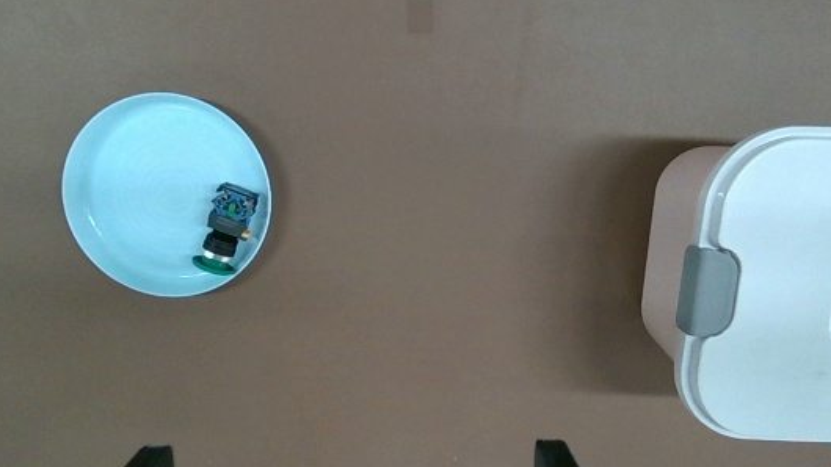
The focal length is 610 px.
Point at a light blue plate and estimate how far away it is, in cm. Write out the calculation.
Pixel: (146, 165)
Opposite edges: (63, 194), (270, 194)
Size in pixels = 270 - 63 = 207 px
Physical size ~ 18.5 cm
Distance from the camera = focal length * physical size / size in pixels = 610 * 18.5 / 207 = 54.5 cm
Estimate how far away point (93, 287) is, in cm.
57.5
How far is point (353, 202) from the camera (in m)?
0.57
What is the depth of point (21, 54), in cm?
53.2
